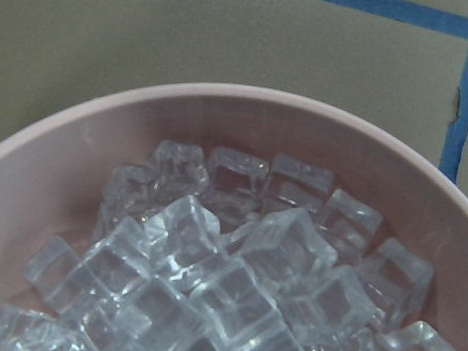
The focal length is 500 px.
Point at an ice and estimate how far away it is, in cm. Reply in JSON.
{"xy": [397, 277], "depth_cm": 17.8}
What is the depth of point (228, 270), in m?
0.177
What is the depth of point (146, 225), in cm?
17.8
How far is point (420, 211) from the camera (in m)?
0.157
